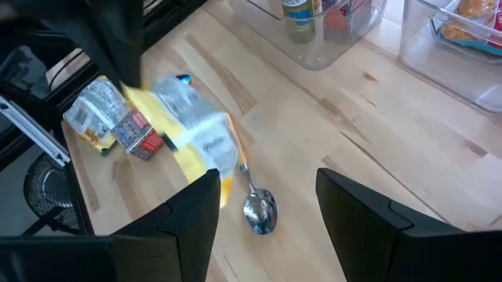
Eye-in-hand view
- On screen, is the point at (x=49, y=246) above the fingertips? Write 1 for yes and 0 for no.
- 0.
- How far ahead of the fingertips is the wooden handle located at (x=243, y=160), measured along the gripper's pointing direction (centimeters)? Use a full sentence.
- Measured along the approach axis, the fingertips are short of the wooden handle located at (x=243, y=160) by 22.4 centimeters.
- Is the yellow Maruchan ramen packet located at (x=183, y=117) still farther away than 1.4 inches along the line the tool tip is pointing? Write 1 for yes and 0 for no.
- 1
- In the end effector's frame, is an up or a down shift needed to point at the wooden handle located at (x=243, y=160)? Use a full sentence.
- In the gripper frame, pointing straight at the wooden handle located at (x=243, y=160) requires the gripper to move down.
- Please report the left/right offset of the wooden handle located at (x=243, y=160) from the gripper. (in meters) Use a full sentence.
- The TCP must translate sideways to align with the wooden handle located at (x=243, y=160), by 0.020 meters to the left.
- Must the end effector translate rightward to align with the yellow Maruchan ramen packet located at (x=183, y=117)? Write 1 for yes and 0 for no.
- 0
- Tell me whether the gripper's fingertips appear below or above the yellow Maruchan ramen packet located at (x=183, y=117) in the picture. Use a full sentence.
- The gripper's fingertips appear below the yellow Maruchan ramen packet located at (x=183, y=117) in the picture.
